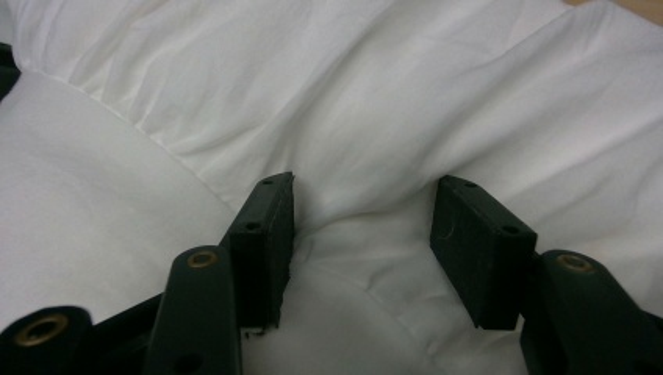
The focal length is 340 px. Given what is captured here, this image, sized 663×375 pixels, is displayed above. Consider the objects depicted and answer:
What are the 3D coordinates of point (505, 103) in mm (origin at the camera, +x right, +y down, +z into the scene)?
(50, -24, 97)

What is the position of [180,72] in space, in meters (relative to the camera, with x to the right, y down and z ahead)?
(-0.062, -0.048, 0.141)

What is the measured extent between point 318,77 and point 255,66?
31mm

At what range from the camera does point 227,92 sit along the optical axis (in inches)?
5.25

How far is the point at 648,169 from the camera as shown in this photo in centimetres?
9.1

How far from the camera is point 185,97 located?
5.47 inches

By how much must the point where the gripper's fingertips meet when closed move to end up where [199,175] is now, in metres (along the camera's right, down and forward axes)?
(-0.061, -0.011, 0.024)

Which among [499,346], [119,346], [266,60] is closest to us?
[119,346]

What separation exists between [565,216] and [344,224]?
62 mm

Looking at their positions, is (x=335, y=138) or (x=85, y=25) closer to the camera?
(x=335, y=138)

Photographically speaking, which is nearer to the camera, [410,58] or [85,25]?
[410,58]

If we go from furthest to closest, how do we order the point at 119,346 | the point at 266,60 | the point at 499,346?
the point at 266,60 > the point at 499,346 > the point at 119,346

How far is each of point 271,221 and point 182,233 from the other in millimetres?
65

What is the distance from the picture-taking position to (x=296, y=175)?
0.12 meters

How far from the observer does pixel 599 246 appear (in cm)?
9.2

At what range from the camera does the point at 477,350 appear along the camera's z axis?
0.299 feet

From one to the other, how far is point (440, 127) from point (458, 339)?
0.195 ft

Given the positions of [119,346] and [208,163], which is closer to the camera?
[119,346]

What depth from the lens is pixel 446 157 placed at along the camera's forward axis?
0.10 metres

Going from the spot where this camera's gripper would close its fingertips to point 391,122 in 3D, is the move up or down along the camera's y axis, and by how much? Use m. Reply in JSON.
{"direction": "up", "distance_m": 0.026}

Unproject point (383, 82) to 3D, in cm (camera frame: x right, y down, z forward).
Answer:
(1.7, -3.3, 10.8)

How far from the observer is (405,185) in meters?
0.10

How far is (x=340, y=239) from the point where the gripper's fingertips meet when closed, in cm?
1.3

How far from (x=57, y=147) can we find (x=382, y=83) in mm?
150

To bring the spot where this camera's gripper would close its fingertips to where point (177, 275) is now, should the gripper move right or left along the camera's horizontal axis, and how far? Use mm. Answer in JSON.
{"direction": "left", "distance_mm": 38}

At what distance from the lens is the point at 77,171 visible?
14.4 centimetres

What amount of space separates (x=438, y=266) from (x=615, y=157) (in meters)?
0.06
